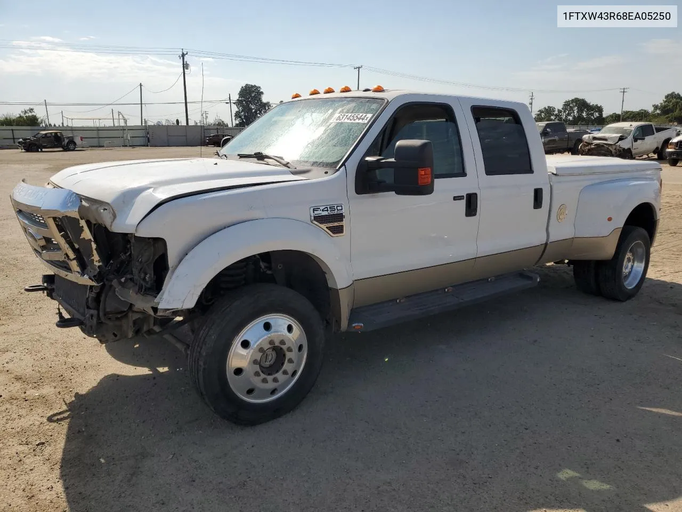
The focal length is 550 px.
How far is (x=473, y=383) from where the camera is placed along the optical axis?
4.04 meters

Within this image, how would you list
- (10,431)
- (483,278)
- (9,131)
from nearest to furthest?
(10,431) → (483,278) → (9,131)

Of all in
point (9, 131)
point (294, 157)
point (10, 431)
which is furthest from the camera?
point (9, 131)

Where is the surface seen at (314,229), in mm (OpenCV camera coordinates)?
(-171, -167, 3490)

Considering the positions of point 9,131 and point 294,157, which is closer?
point 294,157

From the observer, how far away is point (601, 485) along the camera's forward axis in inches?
113

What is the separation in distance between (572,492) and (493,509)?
466mm

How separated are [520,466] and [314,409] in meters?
1.33

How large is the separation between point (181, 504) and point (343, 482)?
821 mm

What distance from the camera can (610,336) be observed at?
196 inches

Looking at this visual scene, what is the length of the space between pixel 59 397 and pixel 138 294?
134 centimetres

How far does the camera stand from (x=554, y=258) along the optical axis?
17.9 feet

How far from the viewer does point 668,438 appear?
3.32m

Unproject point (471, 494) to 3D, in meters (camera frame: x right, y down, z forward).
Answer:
(0.66, 1.21, 2.79)

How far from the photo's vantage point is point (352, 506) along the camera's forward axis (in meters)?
2.71

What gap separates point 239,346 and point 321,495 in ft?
3.16

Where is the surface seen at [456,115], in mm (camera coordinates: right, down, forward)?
(932, -1129, 4422)

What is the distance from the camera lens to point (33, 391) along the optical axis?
12.6 ft

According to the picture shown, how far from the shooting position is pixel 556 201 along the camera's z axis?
516cm

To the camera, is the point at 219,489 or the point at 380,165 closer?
the point at 219,489

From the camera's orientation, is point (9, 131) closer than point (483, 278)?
No

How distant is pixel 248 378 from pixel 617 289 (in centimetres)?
434

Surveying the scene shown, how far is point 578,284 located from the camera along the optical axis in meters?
6.25
